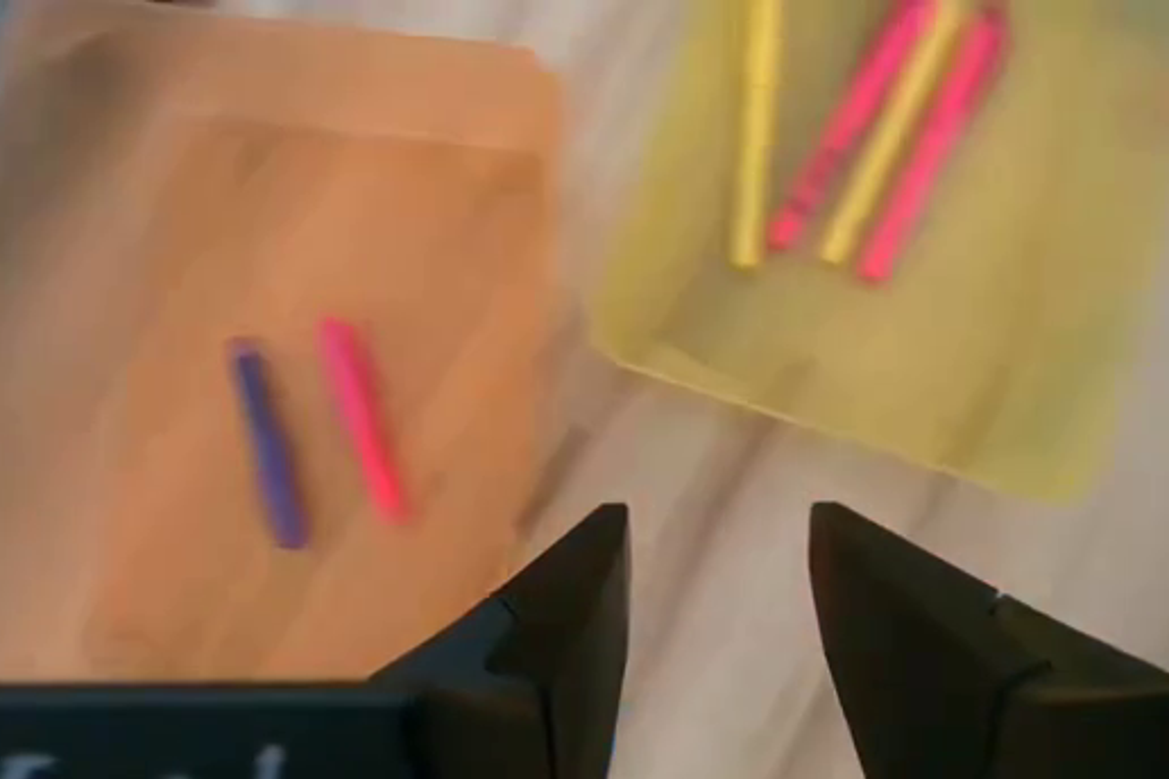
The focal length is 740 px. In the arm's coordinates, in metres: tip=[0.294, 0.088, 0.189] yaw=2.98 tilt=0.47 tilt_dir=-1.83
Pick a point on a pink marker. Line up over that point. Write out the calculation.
Pink marker: at (359, 417)
Spot straight below the gripper: (659, 519)
Gap right in the picture ≈ -0.122 m
Gap up in the picture ≈ 0.040 m
Picture right, in the arm's axes = (cos(yaw), sin(yaw)) = (cos(2.98), sin(2.98)) = (-0.987, 0.161)
Picture up, in the arm's axes = (-sin(yaw), cos(yaw)) = (-0.161, -0.987)
Move = gap right × picture right + gap up × picture up = -0.122 × (-0.987, 0.161) + 0.040 × (-0.161, -0.987) = (0.114, -0.059) m
Target = tip + move = (0.294, 0.088) + (0.114, -0.059) = (0.408, 0.029) m
Distance to move = √(0.114² + (-0.059)²) = 0.128 m
Lined up already (within 0.02 m)? 0.128 ≥ 0.02, so no
